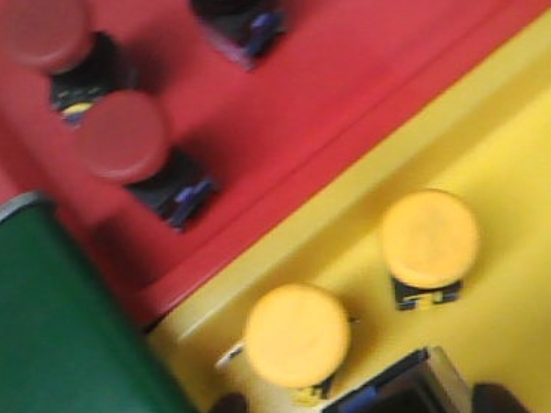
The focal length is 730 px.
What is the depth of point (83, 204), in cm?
35.5
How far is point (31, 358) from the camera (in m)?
0.27
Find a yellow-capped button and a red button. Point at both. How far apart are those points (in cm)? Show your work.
Yellow-capped button: pixel (297, 324), depth ≈ 26.4 cm
Red button: pixel (124, 144), depth ≈ 28.3 cm
Gap in the image plane ≈ 9.6 cm
Depth gap = 28.3 - 26.4 = 1.9 cm
Distance = √(gap in the image plane² + depth gap²) = √(9.6² + 1.9²) = 9.8 cm
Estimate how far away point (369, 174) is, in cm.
32.5
